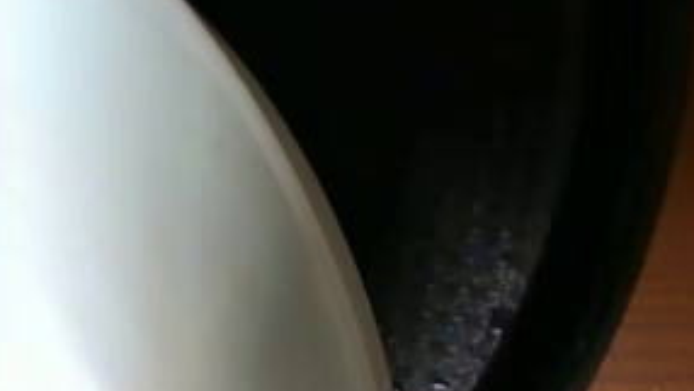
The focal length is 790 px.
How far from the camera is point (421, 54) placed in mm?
173

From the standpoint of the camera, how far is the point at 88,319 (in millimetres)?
130

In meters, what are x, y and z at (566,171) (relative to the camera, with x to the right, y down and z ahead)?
(0.048, -0.005, 0.168)

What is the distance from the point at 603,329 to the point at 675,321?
0.032 meters

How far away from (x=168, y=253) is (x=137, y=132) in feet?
0.063

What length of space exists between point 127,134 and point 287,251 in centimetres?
3.2

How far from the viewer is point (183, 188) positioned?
121 millimetres

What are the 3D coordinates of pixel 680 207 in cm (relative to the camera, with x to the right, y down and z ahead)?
(7.5, 0.3, 17.3)

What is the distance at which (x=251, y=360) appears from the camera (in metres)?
0.118

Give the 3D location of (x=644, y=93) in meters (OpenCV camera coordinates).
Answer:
(0.061, -0.021, 0.158)

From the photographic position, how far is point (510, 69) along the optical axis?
17.1cm

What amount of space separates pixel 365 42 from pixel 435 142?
0.027 m

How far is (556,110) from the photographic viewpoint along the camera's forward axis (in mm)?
170

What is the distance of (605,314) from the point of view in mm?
152

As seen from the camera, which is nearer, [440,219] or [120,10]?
[120,10]

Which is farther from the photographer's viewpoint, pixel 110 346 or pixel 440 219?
pixel 440 219

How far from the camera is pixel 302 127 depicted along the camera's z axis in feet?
0.575

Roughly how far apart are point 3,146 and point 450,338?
0.097 m

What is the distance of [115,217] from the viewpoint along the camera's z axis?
12.7 centimetres

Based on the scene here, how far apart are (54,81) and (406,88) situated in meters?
0.075

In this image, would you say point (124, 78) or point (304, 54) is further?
point (304, 54)
